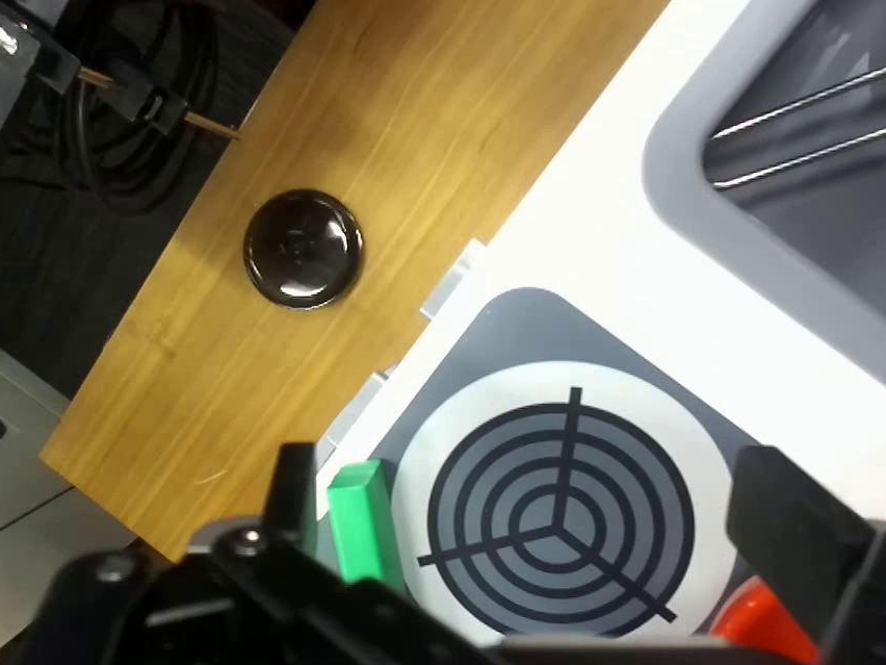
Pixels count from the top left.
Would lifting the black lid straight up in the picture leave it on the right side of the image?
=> No.
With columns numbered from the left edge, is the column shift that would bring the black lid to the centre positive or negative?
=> Positive.
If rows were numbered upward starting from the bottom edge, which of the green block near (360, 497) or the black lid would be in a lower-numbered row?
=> The green block.
